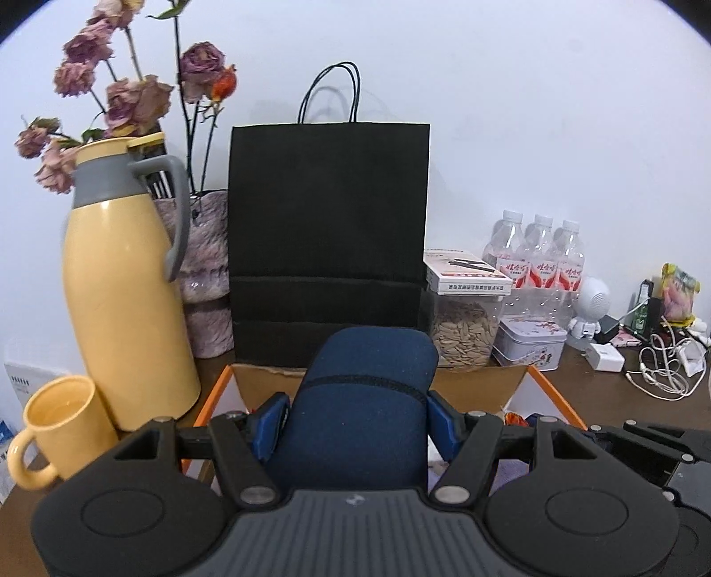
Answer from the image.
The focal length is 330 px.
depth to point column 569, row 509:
47 mm
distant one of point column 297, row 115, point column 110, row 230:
point column 297, row 115
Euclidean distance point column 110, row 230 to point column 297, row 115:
332 mm
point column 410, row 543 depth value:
47 mm
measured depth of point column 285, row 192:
387 mm
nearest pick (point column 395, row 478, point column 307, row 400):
point column 395, row 478
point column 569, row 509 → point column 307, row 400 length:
106 mm
